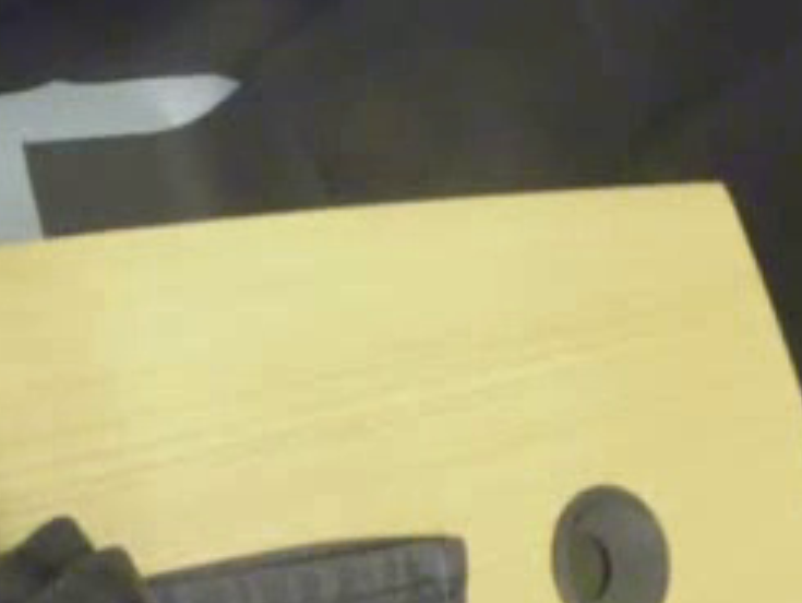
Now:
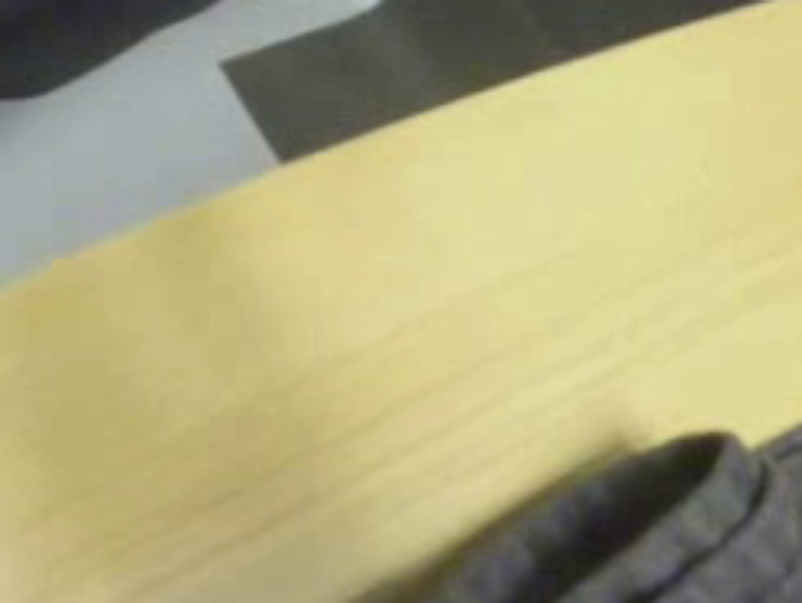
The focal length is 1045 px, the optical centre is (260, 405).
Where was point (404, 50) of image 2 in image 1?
[189, 168]
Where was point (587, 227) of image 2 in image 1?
[145, 354]
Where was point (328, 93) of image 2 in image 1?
[104, 191]
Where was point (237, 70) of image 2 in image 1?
[36, 152]
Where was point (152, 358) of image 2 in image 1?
out of view
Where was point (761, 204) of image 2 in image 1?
[308, 365]
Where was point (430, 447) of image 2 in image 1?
out of view
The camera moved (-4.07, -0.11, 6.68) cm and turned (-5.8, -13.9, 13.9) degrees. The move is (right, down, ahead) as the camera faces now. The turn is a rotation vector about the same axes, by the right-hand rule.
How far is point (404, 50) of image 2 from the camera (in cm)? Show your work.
In image 1: (189, 168)
Lens distortion: too large to triangulate
Depth ≈ 102.4 cm
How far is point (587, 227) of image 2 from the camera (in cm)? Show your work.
In image 1: (145, 354)
Lens distortion: too large to triangulate
Depth ≈ 21.8 cm
